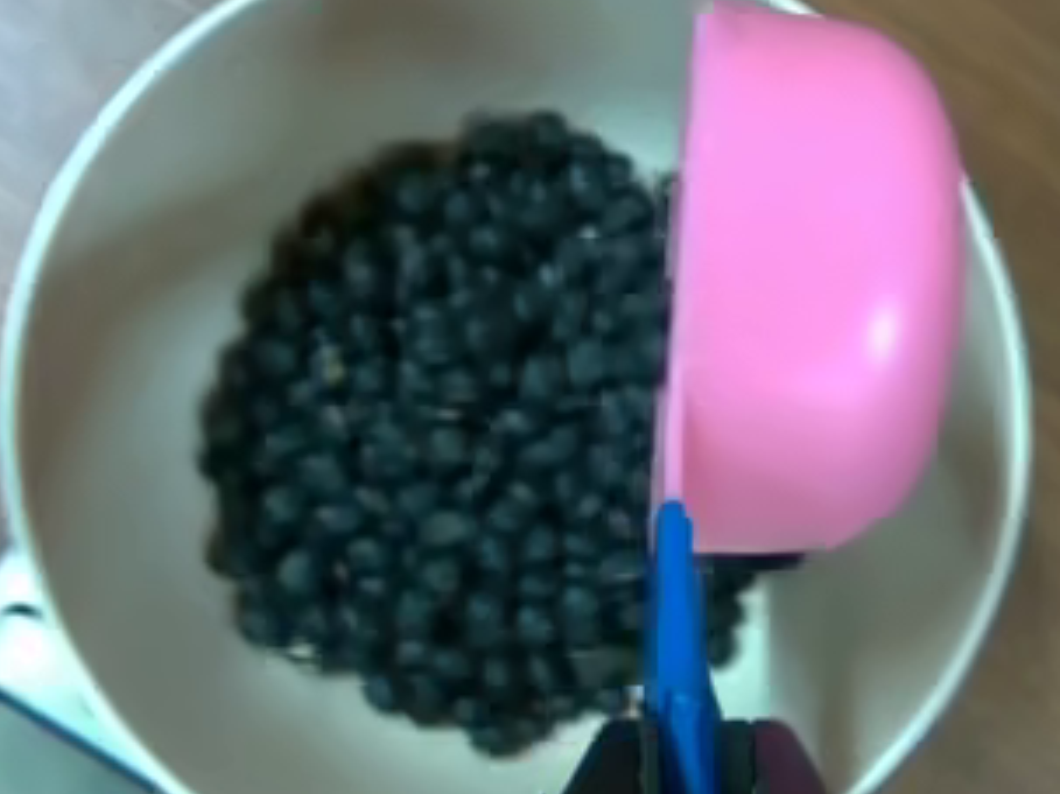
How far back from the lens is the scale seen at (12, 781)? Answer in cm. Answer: 23.5 cm from the camera.
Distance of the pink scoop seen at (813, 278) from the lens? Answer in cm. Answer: That's 12.6 cm.
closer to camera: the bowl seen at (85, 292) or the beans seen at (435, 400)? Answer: The bowl is closer.
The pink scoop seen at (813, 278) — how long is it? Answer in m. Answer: It measures roughly 0.064 m.
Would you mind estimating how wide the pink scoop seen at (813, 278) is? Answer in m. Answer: Looks like 0.033 m.
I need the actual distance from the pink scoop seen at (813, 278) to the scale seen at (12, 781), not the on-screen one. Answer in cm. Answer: Around 21.4 cm, point to point.
